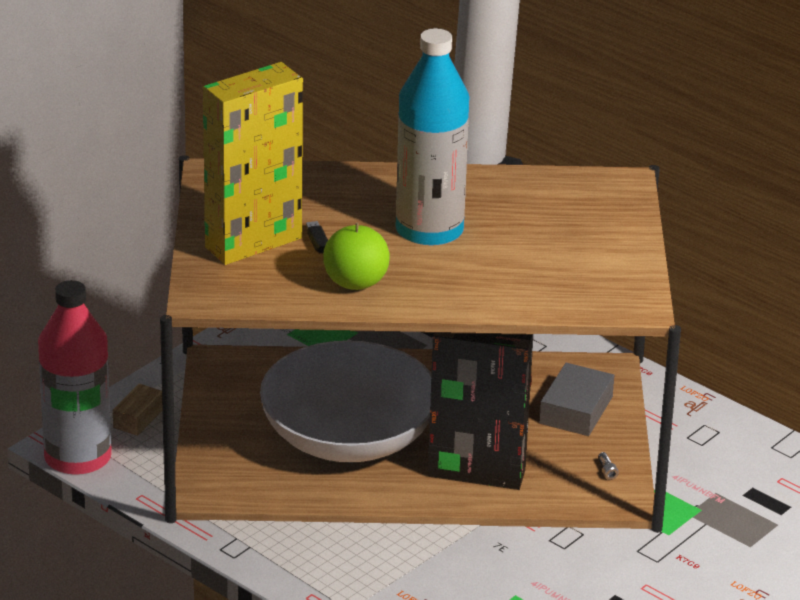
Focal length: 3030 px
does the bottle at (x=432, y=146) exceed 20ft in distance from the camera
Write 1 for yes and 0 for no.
0
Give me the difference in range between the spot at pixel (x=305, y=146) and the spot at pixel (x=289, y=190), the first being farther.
7.9ft.
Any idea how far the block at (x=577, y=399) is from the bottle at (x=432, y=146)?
1.2ft.
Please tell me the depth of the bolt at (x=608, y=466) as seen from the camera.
10.1ft.
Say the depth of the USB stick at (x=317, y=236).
9.9ft.
